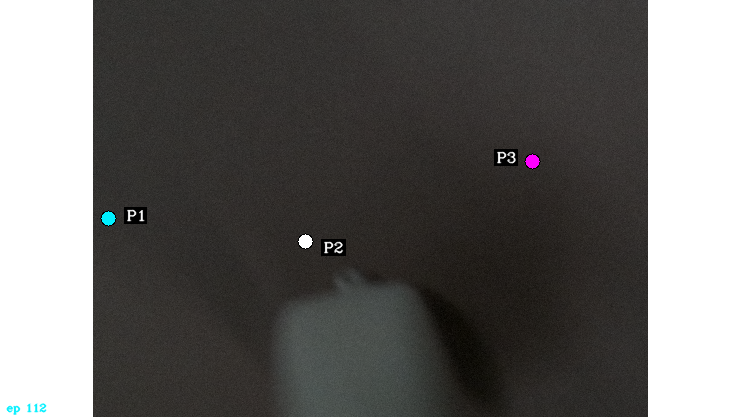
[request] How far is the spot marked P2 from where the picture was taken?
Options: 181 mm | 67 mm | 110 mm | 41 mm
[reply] 181 mm
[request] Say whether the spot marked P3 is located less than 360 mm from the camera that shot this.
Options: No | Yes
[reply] Yes
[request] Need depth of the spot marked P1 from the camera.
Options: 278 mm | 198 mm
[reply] 198 mm
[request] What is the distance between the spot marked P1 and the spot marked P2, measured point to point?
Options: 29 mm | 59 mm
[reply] 59 mm
